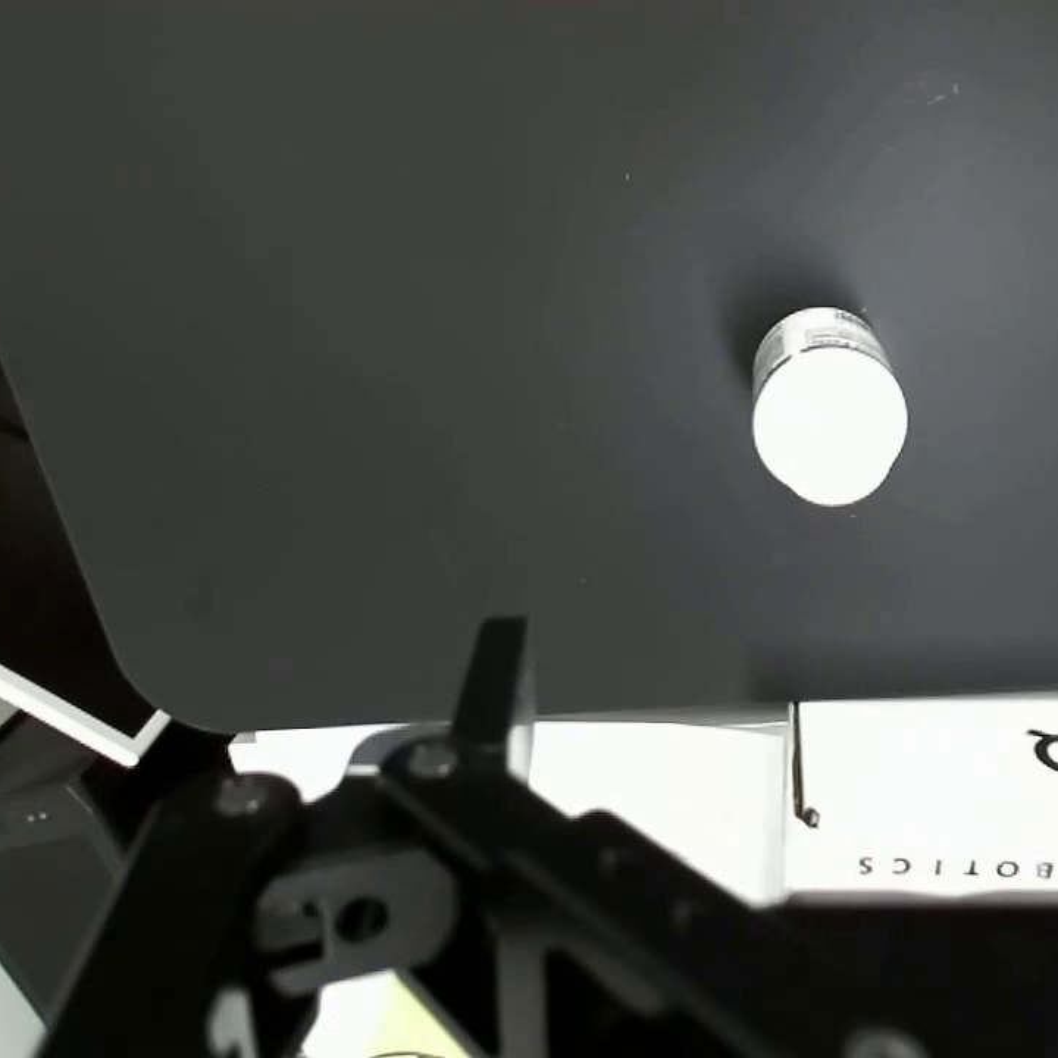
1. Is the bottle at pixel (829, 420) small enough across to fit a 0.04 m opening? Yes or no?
No.
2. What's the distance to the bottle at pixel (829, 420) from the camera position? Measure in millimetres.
About 381 mm.
